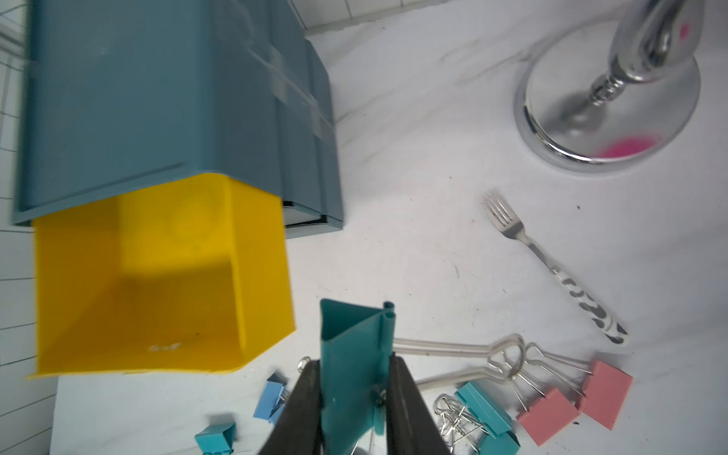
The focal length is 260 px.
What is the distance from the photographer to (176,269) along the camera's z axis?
0.223 m

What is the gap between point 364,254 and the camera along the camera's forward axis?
33.3 cm

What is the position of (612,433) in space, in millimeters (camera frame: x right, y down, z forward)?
(248, 184, 244)

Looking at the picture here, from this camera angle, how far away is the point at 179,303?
21.9 cm

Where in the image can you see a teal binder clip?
(351,339)

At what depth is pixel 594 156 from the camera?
263 millimetres

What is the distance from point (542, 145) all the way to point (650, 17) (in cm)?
11.8

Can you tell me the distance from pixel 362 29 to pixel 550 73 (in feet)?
0.820

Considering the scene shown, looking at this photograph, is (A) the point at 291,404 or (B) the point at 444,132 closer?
(A) the point at 291,404

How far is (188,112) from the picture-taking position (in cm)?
14.2

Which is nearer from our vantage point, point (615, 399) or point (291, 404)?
point (291, 404)

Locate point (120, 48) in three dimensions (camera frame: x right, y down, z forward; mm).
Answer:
(-153, -110, 167)

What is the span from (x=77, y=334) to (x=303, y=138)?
24.3 cm

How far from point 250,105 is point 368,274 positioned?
222mm

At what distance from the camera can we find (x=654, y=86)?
25.1 cm

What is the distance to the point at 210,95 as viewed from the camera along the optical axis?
0.143 metres

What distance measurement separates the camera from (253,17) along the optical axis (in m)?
0.196
